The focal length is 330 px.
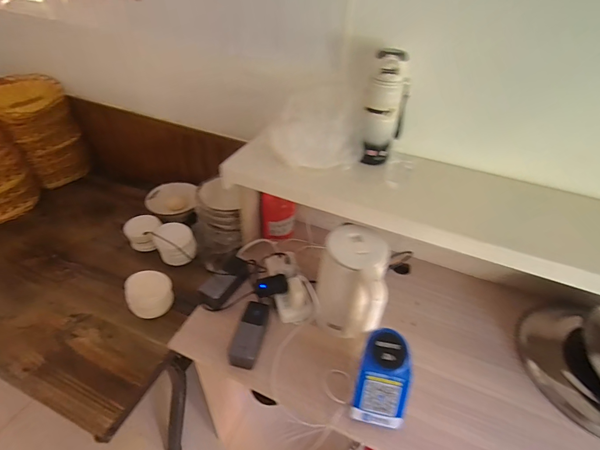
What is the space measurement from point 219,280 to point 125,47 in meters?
0.757

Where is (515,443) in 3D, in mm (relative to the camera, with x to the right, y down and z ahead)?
(402, 408, 608)

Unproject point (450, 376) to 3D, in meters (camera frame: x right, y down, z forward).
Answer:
(0.321, 0.323, 0.692)

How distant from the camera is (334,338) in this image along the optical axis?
0.719 meters

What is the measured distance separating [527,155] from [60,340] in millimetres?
1410

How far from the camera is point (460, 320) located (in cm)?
79.4

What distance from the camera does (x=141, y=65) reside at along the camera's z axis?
3.237 feet

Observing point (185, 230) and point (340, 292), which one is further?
point (185, 230)

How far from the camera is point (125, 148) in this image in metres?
1.129

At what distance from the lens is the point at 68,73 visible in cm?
111.1

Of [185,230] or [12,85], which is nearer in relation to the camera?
[185,230]

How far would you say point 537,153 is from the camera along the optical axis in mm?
1005

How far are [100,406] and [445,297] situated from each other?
0.809 meters

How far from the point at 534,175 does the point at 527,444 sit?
0.856 m

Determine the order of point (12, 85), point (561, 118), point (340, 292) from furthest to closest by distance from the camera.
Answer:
point (12, 85), point (561, 118), point (340, 292)

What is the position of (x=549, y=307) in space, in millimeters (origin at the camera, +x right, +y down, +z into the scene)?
(607, 200, 792)

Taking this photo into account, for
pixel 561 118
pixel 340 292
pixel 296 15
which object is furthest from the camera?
pixel 561 118

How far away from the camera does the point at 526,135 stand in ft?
3.248

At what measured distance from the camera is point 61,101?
105.7 cm

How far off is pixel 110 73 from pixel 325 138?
0.805 metres

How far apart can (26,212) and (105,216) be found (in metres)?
0.260

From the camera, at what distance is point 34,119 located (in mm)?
1010

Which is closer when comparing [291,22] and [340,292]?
[340,292]
